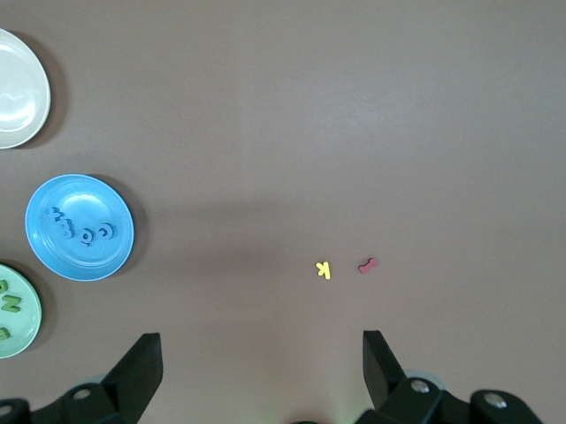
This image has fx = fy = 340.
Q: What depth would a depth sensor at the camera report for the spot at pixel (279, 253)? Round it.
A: around 25 inches
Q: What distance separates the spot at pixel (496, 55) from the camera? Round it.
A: around 22 inches
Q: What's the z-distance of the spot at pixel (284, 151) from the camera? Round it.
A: around 24 inches
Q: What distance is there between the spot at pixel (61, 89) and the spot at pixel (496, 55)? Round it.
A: around 29 inches
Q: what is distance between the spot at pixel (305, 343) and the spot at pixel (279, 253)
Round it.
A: around 8 inches
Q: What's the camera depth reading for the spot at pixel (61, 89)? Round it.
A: around 23 inches
